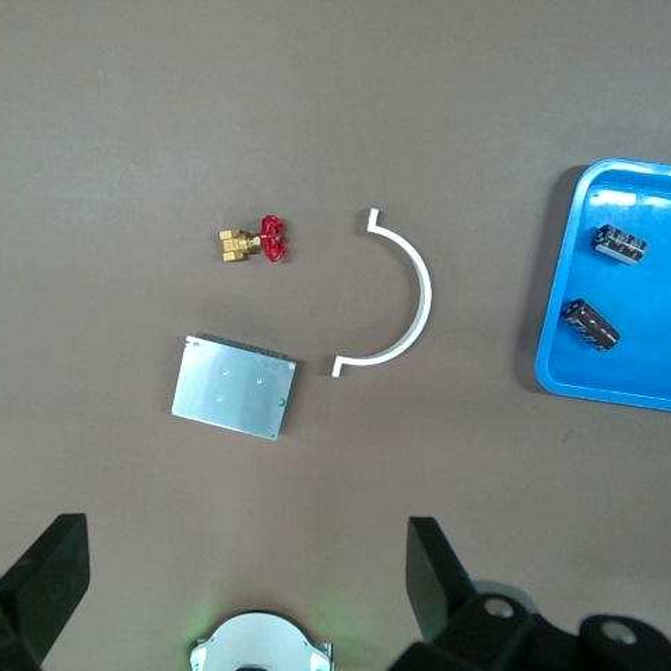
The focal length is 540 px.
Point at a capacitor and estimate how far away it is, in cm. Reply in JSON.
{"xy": [586, 320], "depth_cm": 60.4}
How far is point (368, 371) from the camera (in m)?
0.659
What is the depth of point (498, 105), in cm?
59.5
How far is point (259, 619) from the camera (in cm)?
71.8
